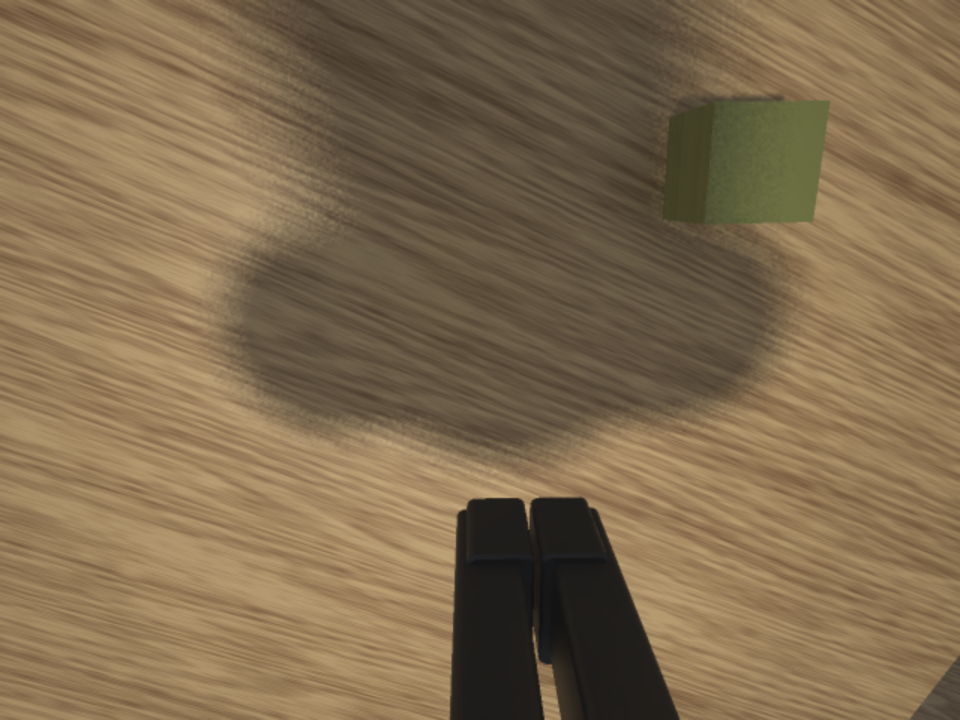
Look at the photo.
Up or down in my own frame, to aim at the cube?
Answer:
Camera frame says up.
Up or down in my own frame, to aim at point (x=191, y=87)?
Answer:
Camera frame says up.
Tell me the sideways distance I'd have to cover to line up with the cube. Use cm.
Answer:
About 6.0 cm right.
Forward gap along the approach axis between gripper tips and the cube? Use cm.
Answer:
6.1 cm in the pointing direction.
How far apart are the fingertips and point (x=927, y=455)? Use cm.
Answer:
Something like 18.4 cm.
